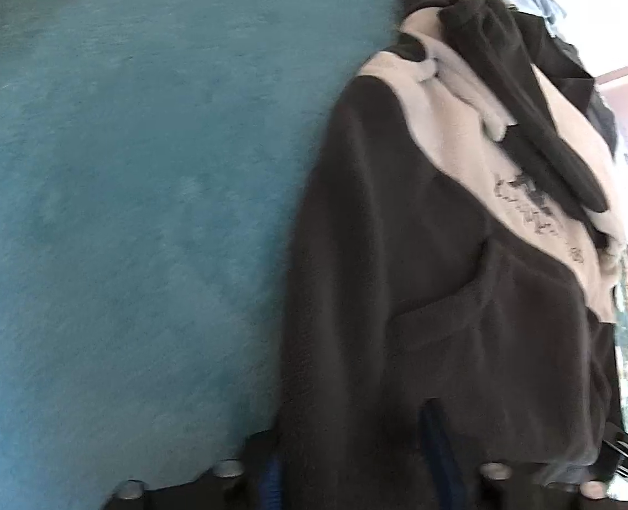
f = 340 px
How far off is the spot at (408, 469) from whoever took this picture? approx. 103 millimetres
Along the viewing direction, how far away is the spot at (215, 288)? approx. 103 millimetres
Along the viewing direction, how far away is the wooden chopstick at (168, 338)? not in view
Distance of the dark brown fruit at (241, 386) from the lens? dark brown fruit not visible
